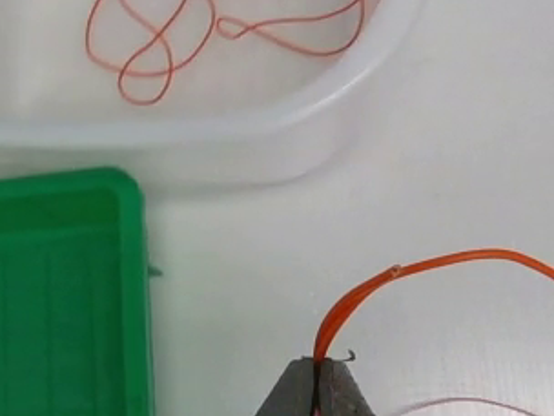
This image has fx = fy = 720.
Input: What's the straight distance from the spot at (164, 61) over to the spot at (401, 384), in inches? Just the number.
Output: 9.8
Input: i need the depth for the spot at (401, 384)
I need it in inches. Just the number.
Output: 15.6
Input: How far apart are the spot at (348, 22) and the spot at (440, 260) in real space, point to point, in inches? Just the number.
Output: 6.3
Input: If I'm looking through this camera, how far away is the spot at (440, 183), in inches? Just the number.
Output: 16.9
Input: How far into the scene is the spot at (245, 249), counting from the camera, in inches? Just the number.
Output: 17.0
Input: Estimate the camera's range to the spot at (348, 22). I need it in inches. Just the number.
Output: 18.1
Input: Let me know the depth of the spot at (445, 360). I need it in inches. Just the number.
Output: 15.6
